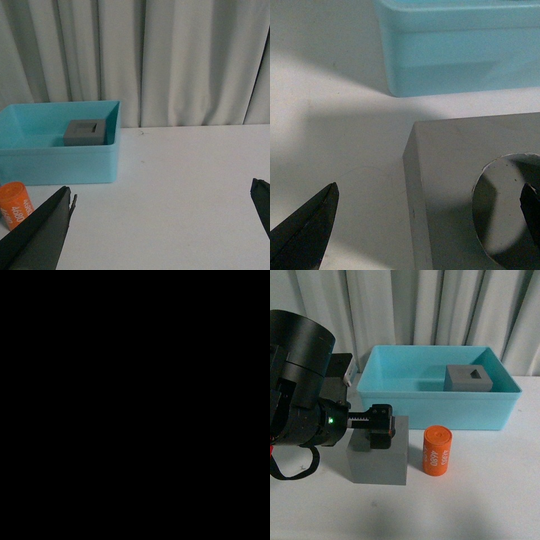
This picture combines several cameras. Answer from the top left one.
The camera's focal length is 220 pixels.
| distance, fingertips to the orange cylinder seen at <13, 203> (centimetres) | 32.5 |
